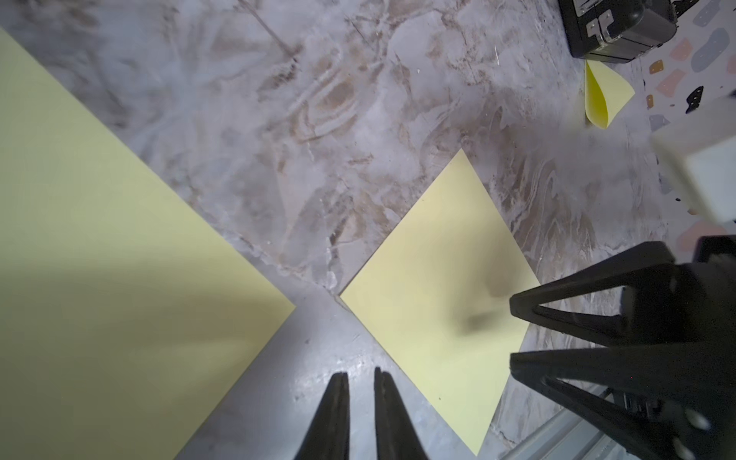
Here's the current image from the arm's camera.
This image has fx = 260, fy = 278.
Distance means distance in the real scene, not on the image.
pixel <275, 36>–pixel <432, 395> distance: 8.2 inches
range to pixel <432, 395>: 6.3 inches
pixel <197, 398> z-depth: 4.0 inches
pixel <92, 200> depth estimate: 3.6 inches
